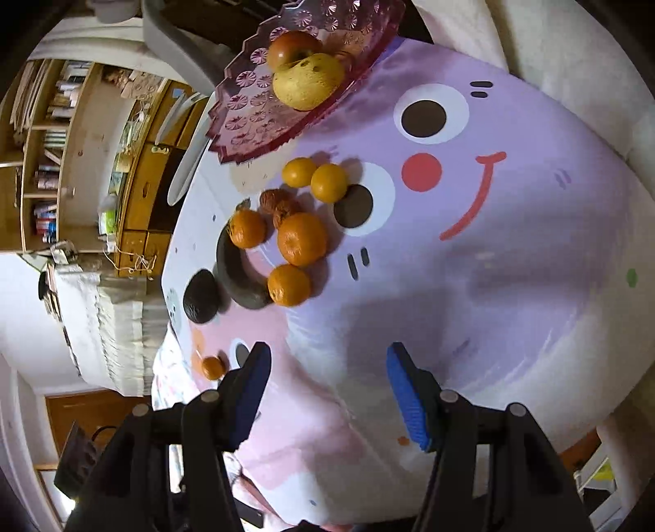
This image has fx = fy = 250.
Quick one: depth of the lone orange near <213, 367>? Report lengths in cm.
34.3
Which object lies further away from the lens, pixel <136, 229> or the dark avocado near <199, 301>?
pixel <136, 229>
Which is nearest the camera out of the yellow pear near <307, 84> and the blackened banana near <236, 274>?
yellow pear
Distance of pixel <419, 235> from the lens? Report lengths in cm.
17.6
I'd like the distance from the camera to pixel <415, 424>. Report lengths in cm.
7.4
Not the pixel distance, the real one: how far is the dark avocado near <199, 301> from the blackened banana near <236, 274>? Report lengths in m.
0.074
